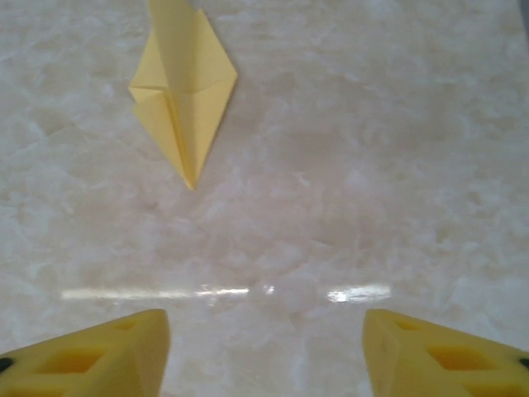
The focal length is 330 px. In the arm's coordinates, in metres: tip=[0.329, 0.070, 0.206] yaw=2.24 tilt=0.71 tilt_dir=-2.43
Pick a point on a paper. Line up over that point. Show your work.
Paper: at (180, 87)
Going straight down, the gripper lands at: (273, 301)
Error right in the image ~ -0.091 m
Error up in the image ~ 0.207 m
Image right, in the arm's axes = (cos(yaw), sin(yaw)) = (cos(2.24), sin(2.24)) = (-0.620, 0.784)
Image up, in the arm's axes = (-sin(yaw), cos(yaw)) = (-0.784, -0.620)
Move = error right * image right + error up * image up = -0.091 * (-0.620, 0.784) + 0.207 * (-0.784, -0.620) = (-0.106, -0.200) m
Goal = tip + move = (0.329, 0.070) + (-0.106, -0.200) = (0.223, -0.130) m
Distance to move = sqrt((-0.106)**2 + (-0.200)**2) = 0.226 m
Lined up before the move (within 0.02 m)? 0.226 >= 0.02, so no
